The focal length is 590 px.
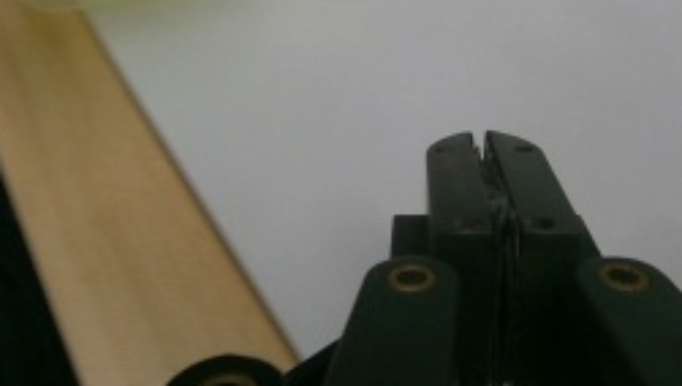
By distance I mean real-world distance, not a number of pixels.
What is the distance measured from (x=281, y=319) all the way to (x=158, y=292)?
0.040 m

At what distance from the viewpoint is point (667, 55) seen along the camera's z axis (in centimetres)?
16.6

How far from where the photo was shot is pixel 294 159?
189 mm

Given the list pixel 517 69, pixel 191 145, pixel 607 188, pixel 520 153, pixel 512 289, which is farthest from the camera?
pixel 191 145

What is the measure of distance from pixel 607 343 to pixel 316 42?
167 mm

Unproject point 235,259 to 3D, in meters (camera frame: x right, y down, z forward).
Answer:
(-0.030, 0.019, 0.182)

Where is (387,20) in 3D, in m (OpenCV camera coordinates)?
(0.016, -0.060, 0.202)

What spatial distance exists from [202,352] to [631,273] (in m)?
0.130

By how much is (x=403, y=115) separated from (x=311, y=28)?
2.07 inches

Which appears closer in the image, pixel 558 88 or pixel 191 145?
pixel 558 88

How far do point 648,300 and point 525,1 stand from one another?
15.0cm

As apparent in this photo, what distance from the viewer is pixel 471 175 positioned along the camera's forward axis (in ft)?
0.309

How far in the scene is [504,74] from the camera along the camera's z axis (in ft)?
0.590

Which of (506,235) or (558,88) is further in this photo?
(558,88)

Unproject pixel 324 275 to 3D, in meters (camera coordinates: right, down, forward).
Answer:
(-0.004, 0.023, 0.170)

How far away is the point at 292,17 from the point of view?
0.706ft

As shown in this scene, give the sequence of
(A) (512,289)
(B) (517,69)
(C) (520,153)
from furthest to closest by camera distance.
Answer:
(B) (517,69)
(C) (520,153)
(A) (512,289)

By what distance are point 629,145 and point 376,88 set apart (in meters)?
0.081

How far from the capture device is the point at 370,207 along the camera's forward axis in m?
0.174

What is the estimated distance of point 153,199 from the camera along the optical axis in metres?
0.199

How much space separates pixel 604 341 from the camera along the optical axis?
0.060 metres

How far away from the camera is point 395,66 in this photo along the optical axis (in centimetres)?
19.3

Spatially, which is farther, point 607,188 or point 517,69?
point 517,69
